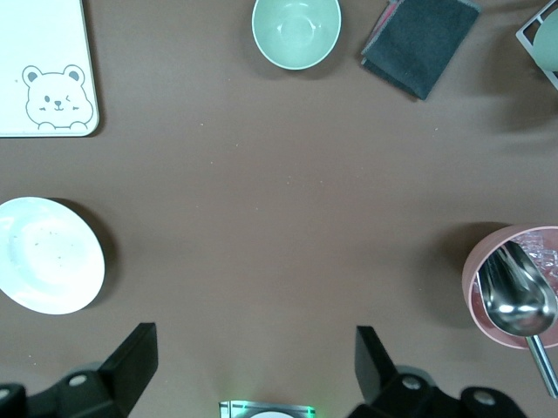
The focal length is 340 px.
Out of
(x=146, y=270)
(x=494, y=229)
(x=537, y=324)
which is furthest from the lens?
(x=146, y=270)

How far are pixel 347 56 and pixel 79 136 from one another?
0.458m

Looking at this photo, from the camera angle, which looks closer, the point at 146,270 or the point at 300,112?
the point at 300,112

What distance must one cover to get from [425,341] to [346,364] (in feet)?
0.502

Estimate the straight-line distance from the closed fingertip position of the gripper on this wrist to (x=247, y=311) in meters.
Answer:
0.489

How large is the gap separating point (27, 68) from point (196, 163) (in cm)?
30.9

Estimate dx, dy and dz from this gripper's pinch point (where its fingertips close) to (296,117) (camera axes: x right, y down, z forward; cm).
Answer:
(3.4, -20.6, 37.1)

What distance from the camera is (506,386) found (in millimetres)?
635

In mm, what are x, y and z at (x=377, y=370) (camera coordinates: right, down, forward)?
(33, 55, 114)

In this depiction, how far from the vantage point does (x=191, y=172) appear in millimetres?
569

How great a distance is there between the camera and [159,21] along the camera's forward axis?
0.511 metres

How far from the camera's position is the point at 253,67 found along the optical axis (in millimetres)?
519

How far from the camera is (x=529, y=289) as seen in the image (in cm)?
49.9

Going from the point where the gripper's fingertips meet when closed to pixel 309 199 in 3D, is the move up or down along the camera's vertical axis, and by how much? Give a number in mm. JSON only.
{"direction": "up", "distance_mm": 77}

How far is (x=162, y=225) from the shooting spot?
1.965 ft

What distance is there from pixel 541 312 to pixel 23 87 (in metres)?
0.884

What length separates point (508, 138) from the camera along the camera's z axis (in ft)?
1.705

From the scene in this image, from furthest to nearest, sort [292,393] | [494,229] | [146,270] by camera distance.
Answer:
[292,393] → [146,270] → [494,229]

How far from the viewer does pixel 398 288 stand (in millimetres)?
599

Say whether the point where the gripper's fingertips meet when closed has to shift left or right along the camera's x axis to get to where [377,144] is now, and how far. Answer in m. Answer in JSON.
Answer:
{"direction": "right", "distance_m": 0.164}

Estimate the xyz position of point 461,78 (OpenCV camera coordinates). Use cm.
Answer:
(27.1, -19.8, 50.3)

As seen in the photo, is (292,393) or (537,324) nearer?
(537,324)

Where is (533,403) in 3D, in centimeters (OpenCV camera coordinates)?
(48.1, 37.0, 64.1)

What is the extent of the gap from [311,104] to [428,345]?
0.485 m

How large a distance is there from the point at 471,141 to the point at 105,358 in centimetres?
79.2

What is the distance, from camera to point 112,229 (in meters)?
0.608

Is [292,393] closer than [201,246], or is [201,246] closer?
[201,246]
